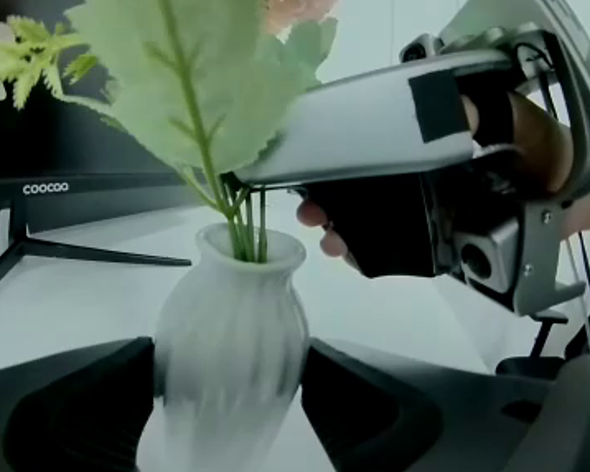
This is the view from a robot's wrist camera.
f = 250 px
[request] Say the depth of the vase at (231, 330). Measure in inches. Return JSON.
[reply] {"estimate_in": 2.6}
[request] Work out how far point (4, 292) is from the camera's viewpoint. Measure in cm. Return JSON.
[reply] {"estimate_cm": 12.7}
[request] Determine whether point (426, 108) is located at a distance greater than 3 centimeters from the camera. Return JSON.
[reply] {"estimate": true}
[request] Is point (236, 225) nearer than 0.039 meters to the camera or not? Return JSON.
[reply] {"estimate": false}
